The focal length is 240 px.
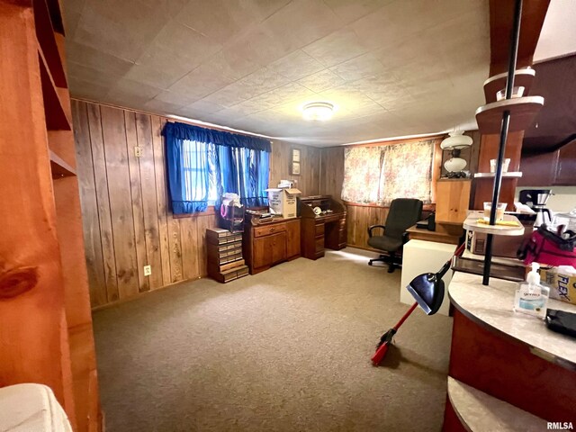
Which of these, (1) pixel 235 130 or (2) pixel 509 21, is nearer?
(2) pixel 509 21

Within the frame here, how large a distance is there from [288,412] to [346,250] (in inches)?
141

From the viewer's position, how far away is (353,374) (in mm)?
1672

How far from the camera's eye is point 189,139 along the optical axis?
303cm

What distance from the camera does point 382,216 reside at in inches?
177

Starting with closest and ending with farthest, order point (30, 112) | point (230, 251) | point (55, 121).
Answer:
1. point (30, 112)
2. point (55, 121)
3. point (230, 251)

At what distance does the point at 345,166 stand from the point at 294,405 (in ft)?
13.8

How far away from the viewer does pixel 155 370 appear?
67.4 inches

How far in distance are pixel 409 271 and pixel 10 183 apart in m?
3.00

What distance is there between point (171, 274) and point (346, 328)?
226 centimetres

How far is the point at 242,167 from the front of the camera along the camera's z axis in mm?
3654

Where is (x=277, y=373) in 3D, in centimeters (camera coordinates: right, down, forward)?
(-7, 112, 168)

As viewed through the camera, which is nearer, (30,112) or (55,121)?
(30,112)

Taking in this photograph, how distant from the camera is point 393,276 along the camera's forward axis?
3416mm

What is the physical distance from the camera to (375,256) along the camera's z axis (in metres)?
4.40

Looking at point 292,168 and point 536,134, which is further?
point 292,168

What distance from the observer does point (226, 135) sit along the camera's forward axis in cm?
342

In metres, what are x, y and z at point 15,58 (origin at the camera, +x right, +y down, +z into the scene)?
(-0.53, -0.31, 0.46)

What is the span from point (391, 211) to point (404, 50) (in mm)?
2768

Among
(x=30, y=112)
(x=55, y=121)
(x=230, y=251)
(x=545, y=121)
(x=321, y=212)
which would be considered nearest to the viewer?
(x=30, y=112)

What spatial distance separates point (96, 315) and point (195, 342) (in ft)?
4.08

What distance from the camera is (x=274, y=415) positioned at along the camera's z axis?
1.38 m

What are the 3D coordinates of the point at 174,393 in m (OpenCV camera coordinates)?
(-0.74, 1.15, 1.52)
